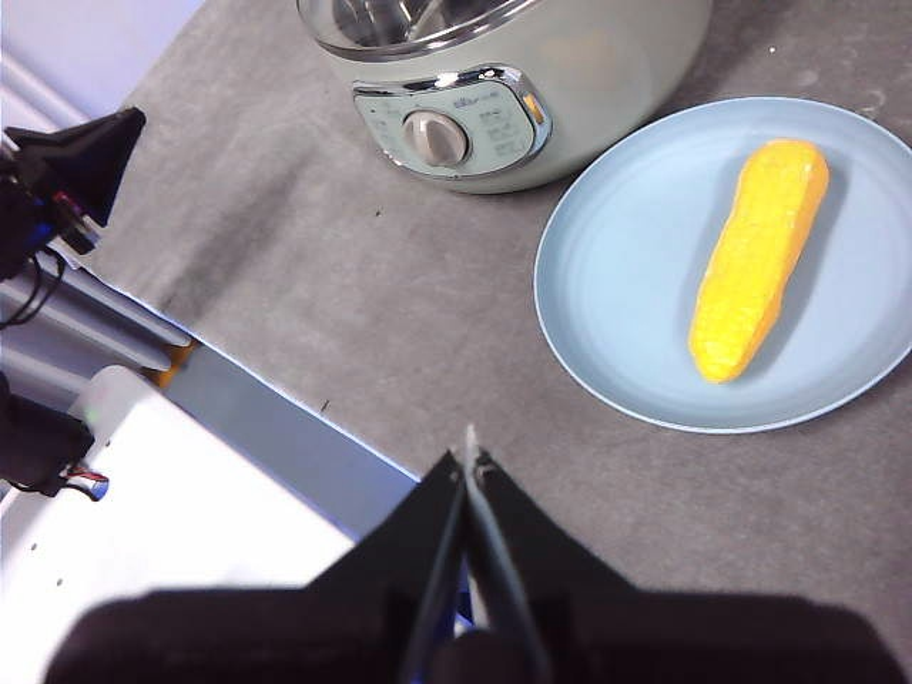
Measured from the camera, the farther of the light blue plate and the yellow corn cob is the light blue plate.
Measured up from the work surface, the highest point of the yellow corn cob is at 4 centimeters.
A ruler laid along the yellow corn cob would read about 13 centimeters.
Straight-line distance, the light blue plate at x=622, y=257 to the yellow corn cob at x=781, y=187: 9 centimeters.
